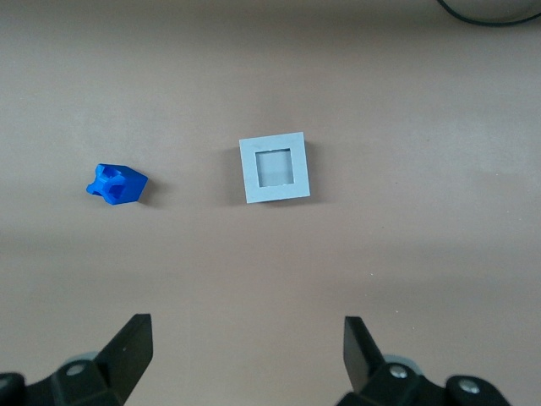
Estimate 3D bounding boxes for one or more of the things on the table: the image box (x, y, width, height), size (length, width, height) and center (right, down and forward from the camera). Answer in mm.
blue plastic block: [86, 163, 62, 42], [52, 51, 96], [-225, -31, 494] mm

